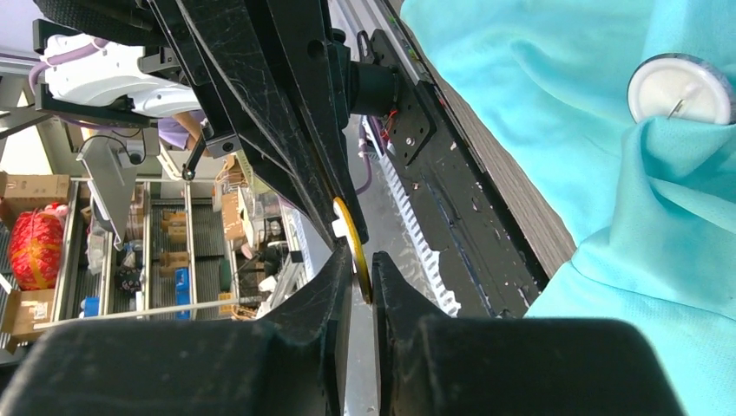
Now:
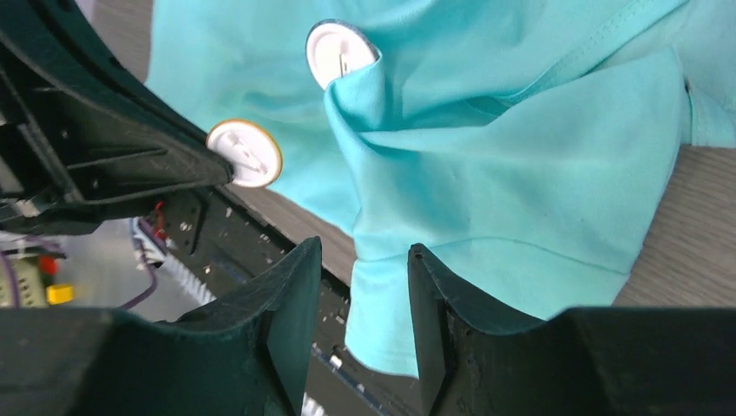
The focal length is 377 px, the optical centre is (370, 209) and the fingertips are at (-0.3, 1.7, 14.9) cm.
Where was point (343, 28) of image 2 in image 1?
[708, 75]
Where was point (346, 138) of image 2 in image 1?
[634, 181]
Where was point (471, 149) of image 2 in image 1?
out of view
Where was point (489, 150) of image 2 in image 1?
out of view
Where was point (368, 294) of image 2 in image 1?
[567, 298]
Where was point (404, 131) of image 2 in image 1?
[710, 197]
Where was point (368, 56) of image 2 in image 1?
[720, 115]
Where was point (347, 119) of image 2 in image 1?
[646, 159]
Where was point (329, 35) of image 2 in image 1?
[680, 71]
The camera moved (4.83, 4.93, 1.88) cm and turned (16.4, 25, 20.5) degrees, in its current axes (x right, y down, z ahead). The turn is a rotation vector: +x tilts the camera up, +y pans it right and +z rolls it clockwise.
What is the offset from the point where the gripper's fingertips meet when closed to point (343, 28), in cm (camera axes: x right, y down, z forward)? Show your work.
Match in image 1: (708, 75)
Lens distortion: small
With the camera's turn undone = (708, 75) rotated by (-16.4, -25, -20.5) degrees = (443, 147)
Shift in y = 147 − 28 = 119 px
Pixels from centre = 147 − 209 = -62 px
Depth = (focal length × move down − pixels from centre × move ahead) ÷ shift = (377 × 4.93 − (-62) × 1.88) ÷ 119 = (1858.61 − (-116.56)) ÷ 119 = 1975.17 ÷ 119 = 16.6 cm
Right of the camera = (x − centre x) × depth ÷ focal length = (343 − 370) × 16.6 ÷ 377 = -1.2 cm
Down from the camera = (y − centre y) × depth ÷ focal length = (28 − 209) × 16.6 ÷ 377 = -8.0 cm
From the fingertips = (right, down, depth) − fingertips = (-1.2, -8.0, 16.6) − (-0.3, 1.7, 14.9) = (-0.9, -9.7, 1.7) cm
Would closing now pinch that exact spot? no
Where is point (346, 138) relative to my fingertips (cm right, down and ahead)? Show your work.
Match in image 1: (634, 181)
Lens distortion: small
With the camera's turn undone = (634, 181) rotated by (-16.4, -25, -20.5) degrees = (434, 235)
Shift in y = 235 − 138 = 97 px
Pixels from centre = 235 − 209 = 26 px
Depth = (focal length × move down − pixels from centre × move ahead) ÷ shift = (377 × 4.93 − 26 × 1.88) ÷ 97 = (1858.61 − 48.88) ÷ 97 = 1809.73 ÷ 97 = 18.7 cm
Right of the camera = (x − centre x) × depth ÷ focal length = (346 − 370) × 18.7 ÷ 377 = -1.2 cm
Down from the camera = (y − centre y) × depth ÷ focal length = (138 − 209) × 18.7 ÷ 377 = -3.5 cm
From the fingertips = (right, down, depth) − fingertips = (-1.2, -3.5, 18.7) − (-0.3, 1.7, 14.9) = (-0.9, -5.2, 3.8) cm
Would closing now pinch that exact spot? no
